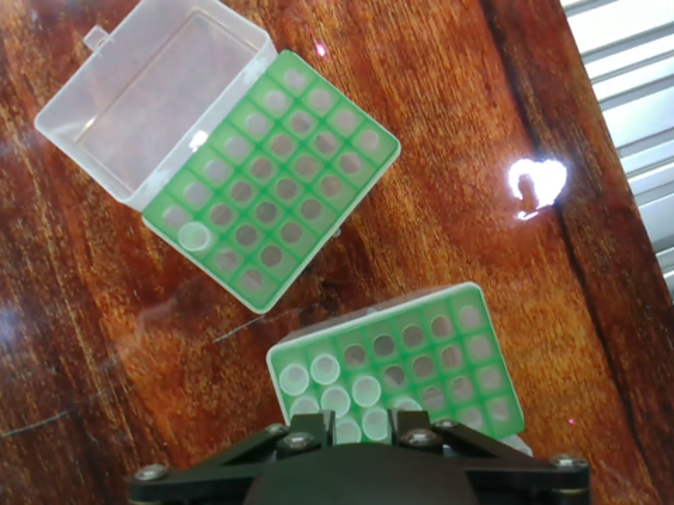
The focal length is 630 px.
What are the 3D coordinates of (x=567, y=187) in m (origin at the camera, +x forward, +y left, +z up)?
(0.487, -0.180, 0.051)

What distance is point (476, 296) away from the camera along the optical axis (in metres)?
0.347

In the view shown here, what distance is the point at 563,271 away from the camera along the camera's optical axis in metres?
0.483

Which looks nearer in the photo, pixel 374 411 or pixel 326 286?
pixel 374 411

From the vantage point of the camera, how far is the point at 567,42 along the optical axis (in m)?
0.491

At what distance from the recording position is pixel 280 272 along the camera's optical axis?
34.6 cm

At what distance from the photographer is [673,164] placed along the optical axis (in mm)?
491

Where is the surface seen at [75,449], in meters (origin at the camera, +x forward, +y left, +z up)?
(0.468, 0.187, -0.141)

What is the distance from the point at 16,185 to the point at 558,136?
0.407m

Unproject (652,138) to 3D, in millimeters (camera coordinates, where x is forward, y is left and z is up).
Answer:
(491, -249, 91)

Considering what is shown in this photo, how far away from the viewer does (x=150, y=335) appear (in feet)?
1.554

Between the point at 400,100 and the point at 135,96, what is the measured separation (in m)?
0.192

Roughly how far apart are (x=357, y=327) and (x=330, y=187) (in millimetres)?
78

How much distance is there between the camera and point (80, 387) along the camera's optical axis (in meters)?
0.471

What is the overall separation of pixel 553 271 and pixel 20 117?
41.4cm

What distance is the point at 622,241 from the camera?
48.6 centimetres

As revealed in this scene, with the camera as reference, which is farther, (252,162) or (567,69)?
(567,69)

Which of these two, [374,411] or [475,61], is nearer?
[374,411]

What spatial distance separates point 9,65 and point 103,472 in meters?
0.304

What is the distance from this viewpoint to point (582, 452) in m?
0.478

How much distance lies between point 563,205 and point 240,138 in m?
0.268
